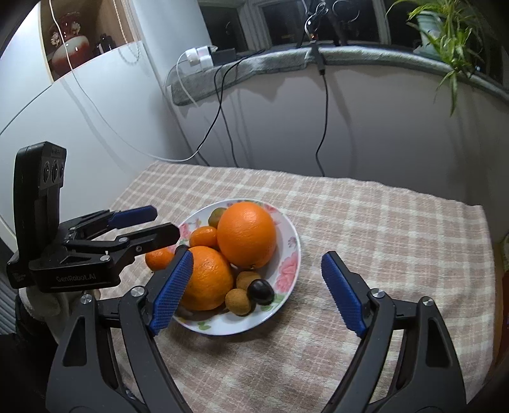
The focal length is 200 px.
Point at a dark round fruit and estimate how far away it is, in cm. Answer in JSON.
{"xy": [260, 291], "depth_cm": 16.4}
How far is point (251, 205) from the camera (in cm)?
20.9
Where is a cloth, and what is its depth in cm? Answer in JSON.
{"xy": [412, 246], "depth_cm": 18.1}
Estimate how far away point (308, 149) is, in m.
0.46
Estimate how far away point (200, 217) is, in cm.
27.3
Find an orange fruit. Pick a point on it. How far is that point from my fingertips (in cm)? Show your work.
Where the fingertips would meet: pixel (258, 254), depth ~ 12.9 cm
Orange fruit: pixel (246, 228), depth ~ 18.7 cm
Ahead = object depth - fingertip depth = 18.7 - 12.9 = 5.8 cm
Right of the fingertips ~ -1.0 cm
Down from the fingertips ~ -1.0 cm
Straight-line distance = sqrt(ahead**2 + right**2 + down**2) = sqrt(5.8**2 + (-1.0)**2 + (-1.0)**2) = 6.0 cm
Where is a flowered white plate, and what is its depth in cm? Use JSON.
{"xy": [282, 270], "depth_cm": 19.3}
